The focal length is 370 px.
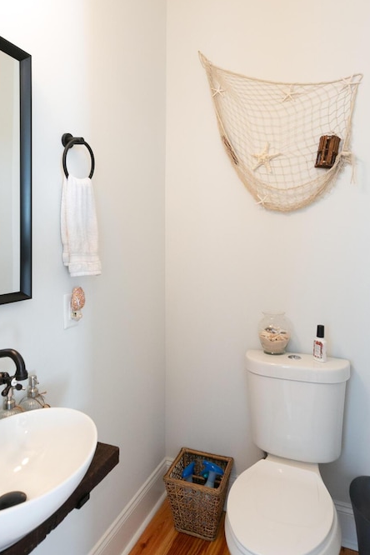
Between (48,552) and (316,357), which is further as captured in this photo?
(316,357)

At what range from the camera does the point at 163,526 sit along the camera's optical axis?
1.83 m

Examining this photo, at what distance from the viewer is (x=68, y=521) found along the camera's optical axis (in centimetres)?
129

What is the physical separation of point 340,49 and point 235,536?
1887mm

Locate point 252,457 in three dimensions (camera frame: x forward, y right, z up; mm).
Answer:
(1864, 326, -859)

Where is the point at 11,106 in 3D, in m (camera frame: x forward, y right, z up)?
(0.96, -0.48, 0.47)

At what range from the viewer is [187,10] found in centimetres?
177

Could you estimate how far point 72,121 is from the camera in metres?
1.20

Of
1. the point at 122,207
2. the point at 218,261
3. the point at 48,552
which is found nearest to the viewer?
the point at 48,552

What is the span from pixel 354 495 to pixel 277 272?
0.98 metres

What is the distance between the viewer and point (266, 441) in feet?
5.30

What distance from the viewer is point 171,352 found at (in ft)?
6.50

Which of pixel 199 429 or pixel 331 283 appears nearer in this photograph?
pixel 331 283

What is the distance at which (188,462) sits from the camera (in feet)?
6.48

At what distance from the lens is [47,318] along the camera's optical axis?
1.15 metres

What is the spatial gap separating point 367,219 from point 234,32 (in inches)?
42.8

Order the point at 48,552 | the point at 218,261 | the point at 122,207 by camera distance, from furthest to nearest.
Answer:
the point at 218,261, the point at 122,207, the point at 48,552

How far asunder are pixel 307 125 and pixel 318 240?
0.52 metres

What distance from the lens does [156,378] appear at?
1.91 m

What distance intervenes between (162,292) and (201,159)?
2.31 ft

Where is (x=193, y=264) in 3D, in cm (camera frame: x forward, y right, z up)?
(189, 4, 7)

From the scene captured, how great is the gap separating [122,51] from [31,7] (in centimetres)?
50

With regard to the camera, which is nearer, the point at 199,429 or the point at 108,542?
the point at 108,542
